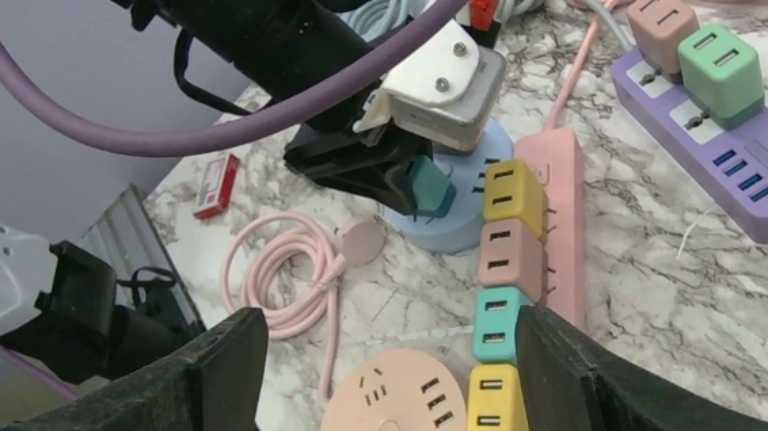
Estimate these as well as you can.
Question: Suppose the pink power strip at (548, 149) was accidentally set down in the purple power strip at (764, 172)'s spot. To return it, should it go right or left in this view?
Answer: Left

Question: If a reach ended at the purple power strip at (764, 172) instead of the pink power strip at (548, 149), which way must the arm go to fix it, right or left?
Answer: Left

Question: To crop the pink power strip at (548, 149) out of the photo while keeping the round blue socket, which edge should you trim from: bottom or top?
Answer: Top

